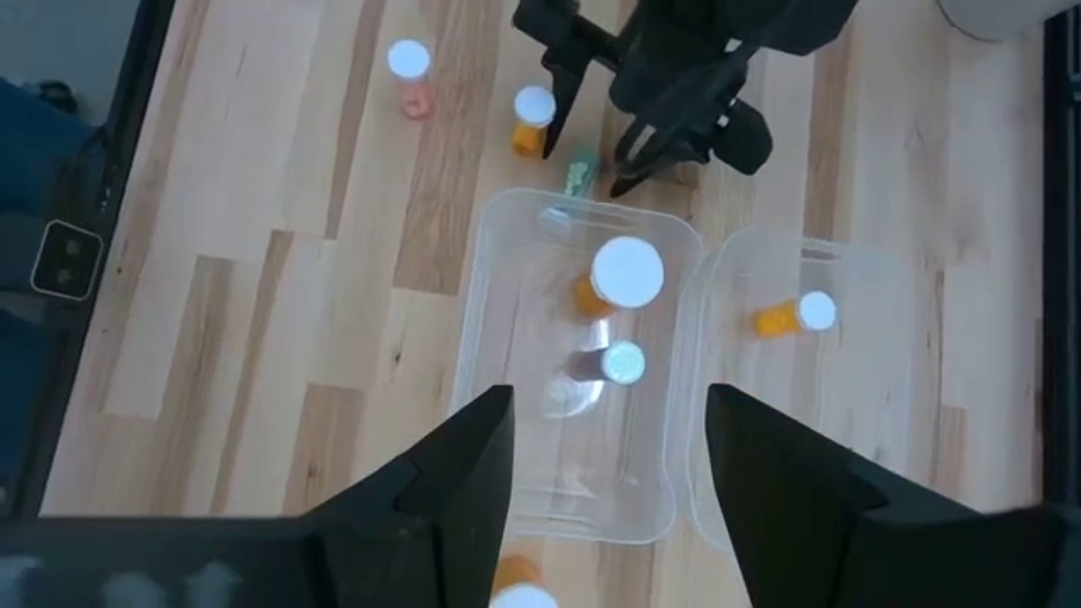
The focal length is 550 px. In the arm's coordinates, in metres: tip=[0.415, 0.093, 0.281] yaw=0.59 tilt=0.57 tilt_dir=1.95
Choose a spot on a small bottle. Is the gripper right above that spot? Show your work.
Small bottle: pixel (407, 58)
Going straight down, the gripper lands at: (505, 410)
Gap right in the image ≈ -0.070 m
Gap up in the image ≈ 0.218 m
Image right, in the arm's axes = (cos(yaw), sin(yaw)) = (cos(0.59), sin(0.59)) = (0.831, 0.556)
Image up, in the arm's axes = (-sin(yaw), cos(yaw)) = (-0.556, 0.831)
Move = gap right · image right + gap up · image up = -0.070 · (0.831, 0.556) + 0.218 · (-0.556, 0.831) = (-0.179, 0.142) m
New position = tip + move = (0.415, 0.093) + (-0.179, 0.142) = (0.236, 0.235) m
Length of the move = √((-0.179)² + 0.142²) = 0.228 m
Lined up (within 0.02 m)? 0.228 ≥ 0.02, so no
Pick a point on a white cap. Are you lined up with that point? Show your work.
White cap: pixel (629, 267)
Going straight down, the gripper lands at: (505, 410)
Gap right in the image ≈ 0.071 m
Gap up in the image ≈ 0.086 m
Image right, in the arm's axes = (cos(yaw), sin(yaw)) = (cos(0.59), sin(0.59)) = (0.831, 0.556)
Image up, in the arm's axes = (-sin(yaw), cos(yaw)) = (-0.556, 0.831)
Move = gap right · image right + gap up · image up = 0.071 · (0.831, 0.556) + 0.086 · (-0.556, 0.831) = (0.011, 0.111) m
New position = tip + move = (0.415, 0.093) + (0.011, 0.111) = (0.426, 0.204) m
Length of the move = √(0.011² + 0.111²) = 0.112 m
Lined up (within 0.02 m)? 0.112 ≥ 0.02, so no
